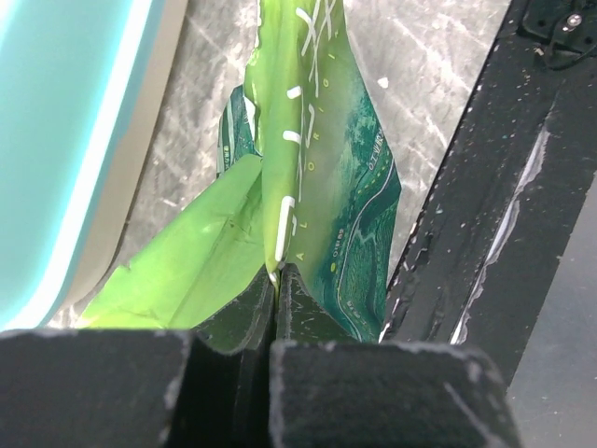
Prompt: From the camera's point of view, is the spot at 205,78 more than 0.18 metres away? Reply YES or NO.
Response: YES.

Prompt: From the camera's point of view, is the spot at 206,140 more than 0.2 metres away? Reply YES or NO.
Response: YES.

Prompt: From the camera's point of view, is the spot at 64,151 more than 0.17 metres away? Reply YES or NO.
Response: YES.

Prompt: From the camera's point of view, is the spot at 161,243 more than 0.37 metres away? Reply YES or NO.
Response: NO.

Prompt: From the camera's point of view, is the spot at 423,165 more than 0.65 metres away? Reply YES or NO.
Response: NO.

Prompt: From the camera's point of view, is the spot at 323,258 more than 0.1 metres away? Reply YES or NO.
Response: YES.

